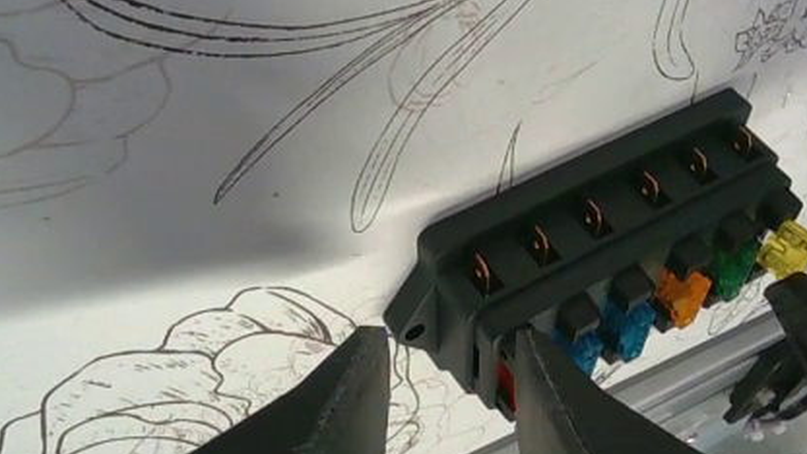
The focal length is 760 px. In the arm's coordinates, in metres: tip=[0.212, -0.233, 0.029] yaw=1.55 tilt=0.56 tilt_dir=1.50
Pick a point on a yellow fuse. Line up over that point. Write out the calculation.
Yellow fuse: at (788, 253)
Spot straight below the gripper: (368, 259)
Gap right in the image: about 0.103 m
Gap up in the image: about -0.028 m
Image right, in the arm's axes = (cos(yaw), sin(yaw)) = (cos(1.55), sin(1.55)) = (0.021, 1.000)
Image up, in the arm's axes = (-sin(yaw), cos(yaw)) = (-1.000, 0.021)
Move = gap right * image right + gap up * image up = 0.103 * (0.021, 1.000) + (-0.028) * (-1.000, 0.021) = (0.030, 0.102) m
Target = tip + move = (0.212, -0.233) + (0.030, 0.102) = (0.242, -0.131) m
Distance to move = sqrt(0.030^2 + 0.102^2) = 0.106 m
Lined up to begin with (within 0.02 m)? 0.106 >= 0.02, so no
